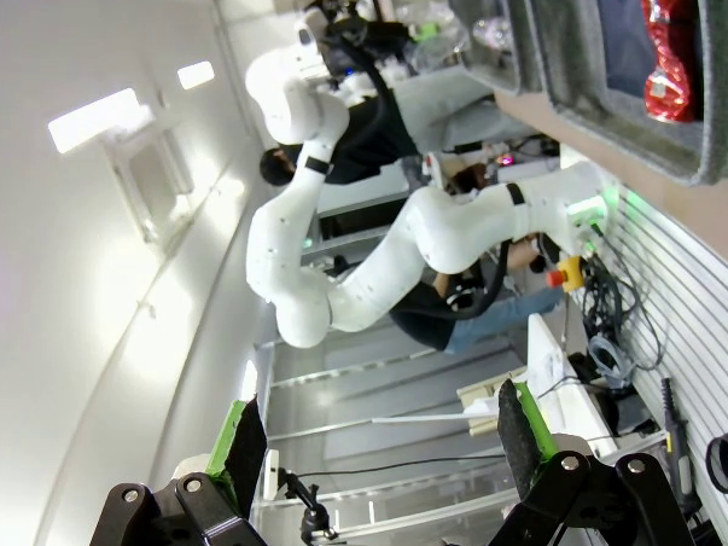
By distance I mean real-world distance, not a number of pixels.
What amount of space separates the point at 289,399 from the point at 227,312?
946 millimetres

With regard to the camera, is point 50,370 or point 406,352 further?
point 406,352

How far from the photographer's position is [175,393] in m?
2.54

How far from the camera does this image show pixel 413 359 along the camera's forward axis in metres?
4.03

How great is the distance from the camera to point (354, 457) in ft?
11.01

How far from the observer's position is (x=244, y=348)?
373.5 centimetres

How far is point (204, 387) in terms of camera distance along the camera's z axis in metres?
2.90

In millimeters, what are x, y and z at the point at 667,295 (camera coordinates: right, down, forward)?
(523, 35, 635)

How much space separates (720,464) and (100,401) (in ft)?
7.70

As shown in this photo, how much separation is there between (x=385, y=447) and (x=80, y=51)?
12.261 feet

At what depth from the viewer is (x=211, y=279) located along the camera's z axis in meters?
3.45

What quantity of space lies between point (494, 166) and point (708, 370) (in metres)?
2.28

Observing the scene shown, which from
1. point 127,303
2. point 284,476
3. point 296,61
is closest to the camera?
point 284,476

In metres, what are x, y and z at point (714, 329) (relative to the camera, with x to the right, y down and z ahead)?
(0.526, 0.080, 0.509)

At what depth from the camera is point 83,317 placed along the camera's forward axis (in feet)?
6.28

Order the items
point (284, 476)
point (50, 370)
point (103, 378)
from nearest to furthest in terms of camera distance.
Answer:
point (284, 476)
point (50, 370)
point (103, 378)

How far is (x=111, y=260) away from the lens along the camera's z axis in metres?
2.26

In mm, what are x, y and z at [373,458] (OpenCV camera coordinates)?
(77, 1486, 3332)

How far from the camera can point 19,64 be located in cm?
163.0

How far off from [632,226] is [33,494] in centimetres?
214.8

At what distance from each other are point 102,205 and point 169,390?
118.9 centimetres

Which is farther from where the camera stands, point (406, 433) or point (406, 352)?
point (406, 352)

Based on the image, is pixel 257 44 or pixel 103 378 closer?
pixel 103 378
